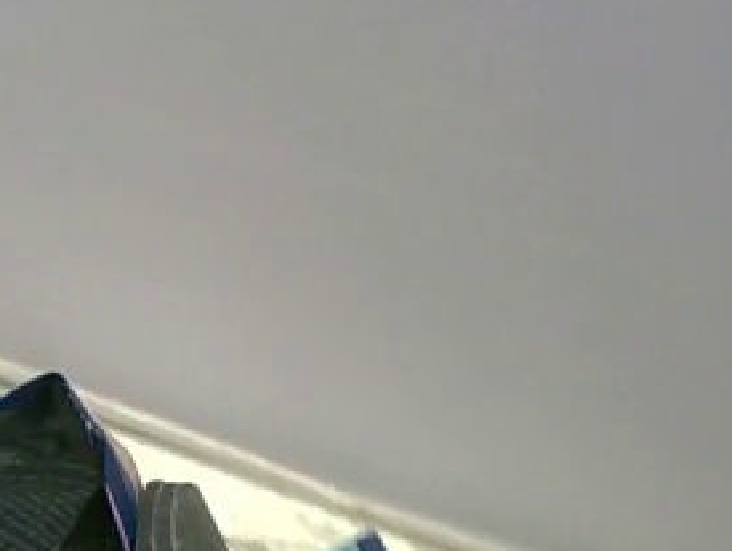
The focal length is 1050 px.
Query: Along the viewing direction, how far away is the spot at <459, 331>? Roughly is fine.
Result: 75 centimeters
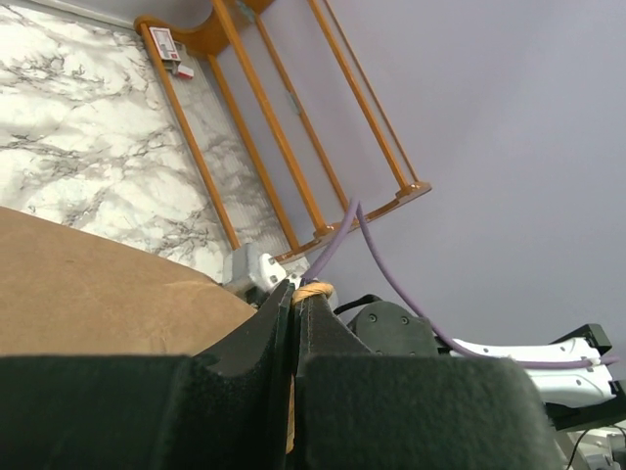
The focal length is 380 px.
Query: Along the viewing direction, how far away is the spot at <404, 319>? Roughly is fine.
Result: 28 centimeters
